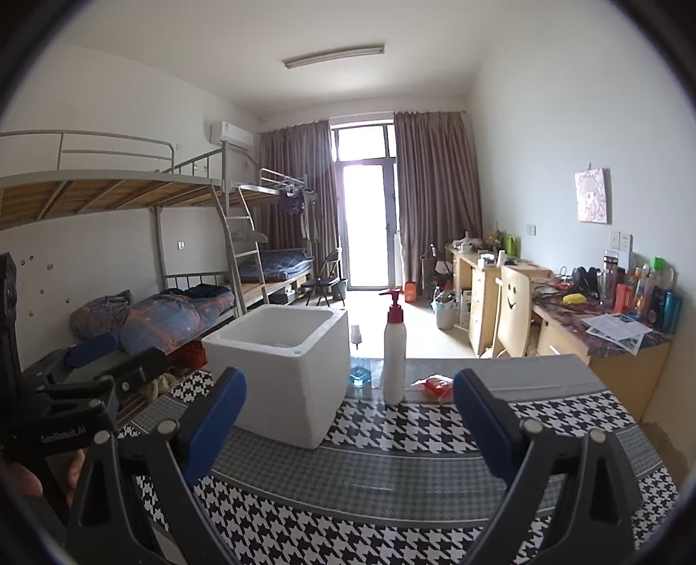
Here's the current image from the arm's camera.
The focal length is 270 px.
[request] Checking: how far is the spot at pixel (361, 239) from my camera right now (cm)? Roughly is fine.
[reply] 403 centimeters.
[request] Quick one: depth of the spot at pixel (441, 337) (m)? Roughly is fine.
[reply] Roughly 2.40 meters.
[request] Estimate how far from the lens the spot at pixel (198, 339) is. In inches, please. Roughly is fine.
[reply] 75 inches or so.
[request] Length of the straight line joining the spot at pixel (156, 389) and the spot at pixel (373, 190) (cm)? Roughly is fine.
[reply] ~370 centimeters
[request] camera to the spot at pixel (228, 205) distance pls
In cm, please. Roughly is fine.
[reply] 191 centimeters from the camera.
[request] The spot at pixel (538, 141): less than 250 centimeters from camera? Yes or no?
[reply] yes
